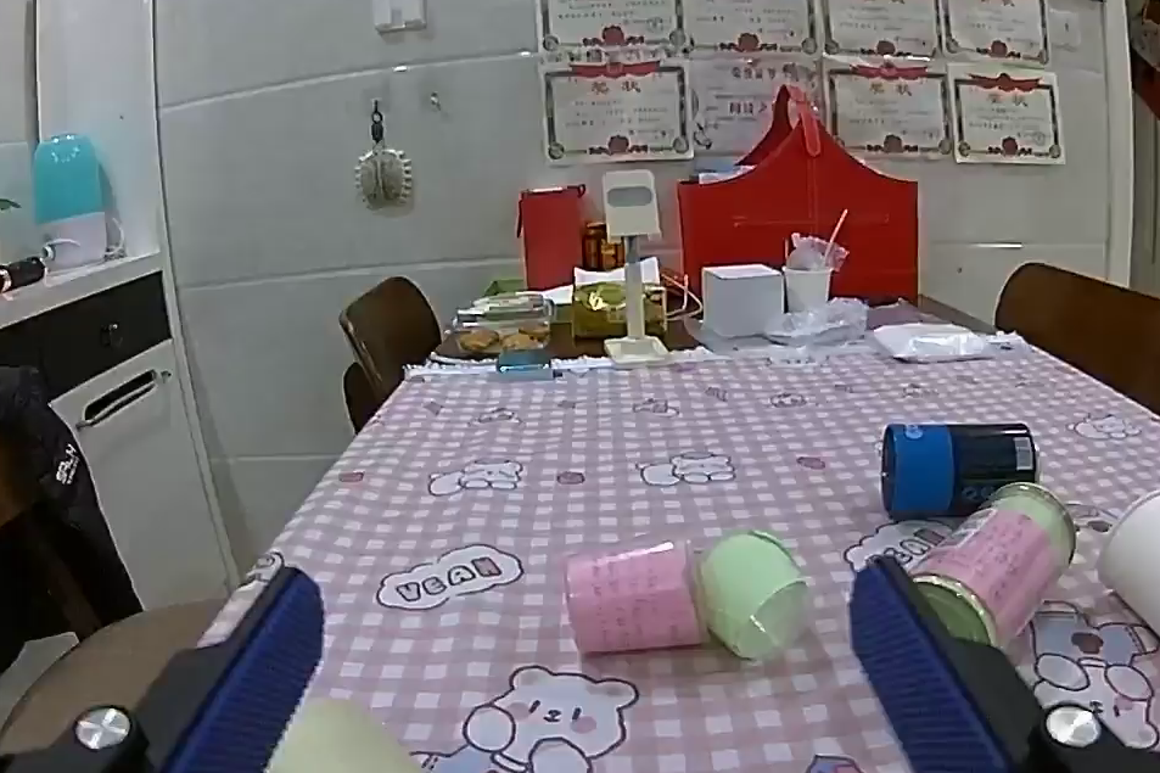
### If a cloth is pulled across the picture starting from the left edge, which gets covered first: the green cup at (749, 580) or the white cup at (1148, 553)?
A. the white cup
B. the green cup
B

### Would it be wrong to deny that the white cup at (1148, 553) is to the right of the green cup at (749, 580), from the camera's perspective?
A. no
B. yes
B

